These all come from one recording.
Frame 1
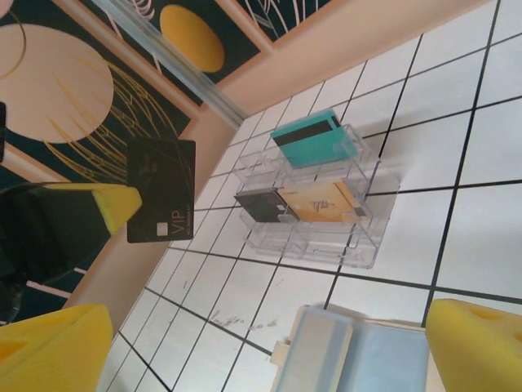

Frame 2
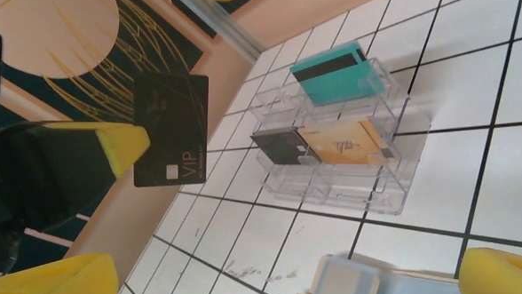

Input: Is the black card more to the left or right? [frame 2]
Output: Left.
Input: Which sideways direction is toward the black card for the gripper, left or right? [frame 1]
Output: Left.
